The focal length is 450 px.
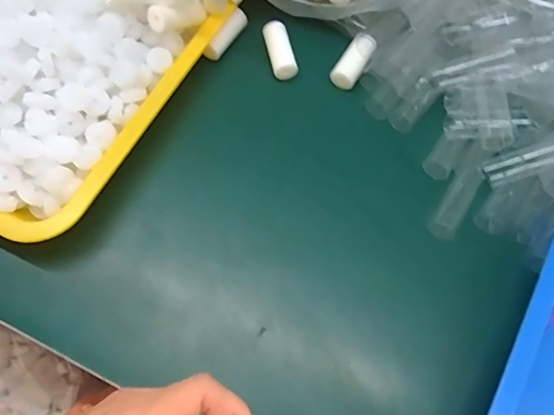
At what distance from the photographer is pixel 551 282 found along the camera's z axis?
0.968 ft

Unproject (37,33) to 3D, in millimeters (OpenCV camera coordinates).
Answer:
(-174, -126, 327)

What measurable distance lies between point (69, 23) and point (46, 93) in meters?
0.055

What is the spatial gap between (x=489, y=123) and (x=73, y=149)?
1.034 feet

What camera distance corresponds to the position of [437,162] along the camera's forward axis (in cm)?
35.6

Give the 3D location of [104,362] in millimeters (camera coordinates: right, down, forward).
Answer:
(-120, 108, 315)

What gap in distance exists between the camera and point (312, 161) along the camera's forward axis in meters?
0.373

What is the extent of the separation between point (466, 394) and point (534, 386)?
4.1cm

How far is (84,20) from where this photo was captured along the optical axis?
0.344m

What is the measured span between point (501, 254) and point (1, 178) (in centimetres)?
35.9

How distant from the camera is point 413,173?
14.10 inches

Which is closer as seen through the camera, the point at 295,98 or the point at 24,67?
the point at 24,67

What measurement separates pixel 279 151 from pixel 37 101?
186 mm

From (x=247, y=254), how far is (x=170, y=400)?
13.7cm

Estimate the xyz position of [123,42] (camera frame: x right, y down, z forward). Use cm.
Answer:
(-12.3, -13.2, 36.2)

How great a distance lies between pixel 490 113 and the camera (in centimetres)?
34.6

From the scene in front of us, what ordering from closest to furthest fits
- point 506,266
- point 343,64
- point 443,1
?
point 506,266, point 443,1, point 343,64

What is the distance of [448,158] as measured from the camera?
1.165ft

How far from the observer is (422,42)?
36.5 cm

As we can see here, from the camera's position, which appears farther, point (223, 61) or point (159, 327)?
point (223, 61)

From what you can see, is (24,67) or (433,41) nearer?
(24,67)

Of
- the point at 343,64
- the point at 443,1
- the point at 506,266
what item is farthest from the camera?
the point at 343,64

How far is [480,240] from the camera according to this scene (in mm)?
331
